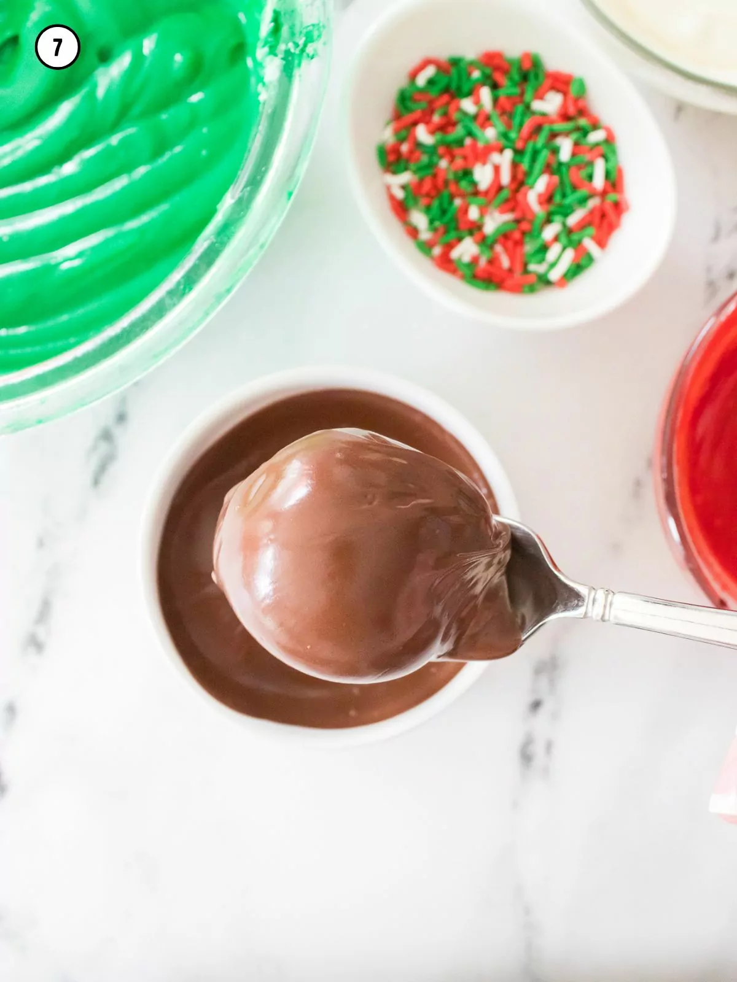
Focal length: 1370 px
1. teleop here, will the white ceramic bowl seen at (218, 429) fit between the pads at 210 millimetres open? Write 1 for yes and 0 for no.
1
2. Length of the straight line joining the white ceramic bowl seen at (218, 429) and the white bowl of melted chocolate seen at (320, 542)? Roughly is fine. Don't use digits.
Sixty-seven millimetres.
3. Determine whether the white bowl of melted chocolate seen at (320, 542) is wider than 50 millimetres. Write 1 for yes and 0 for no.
1
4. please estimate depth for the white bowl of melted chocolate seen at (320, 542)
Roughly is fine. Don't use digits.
Two hundred seventy-two millimetres.
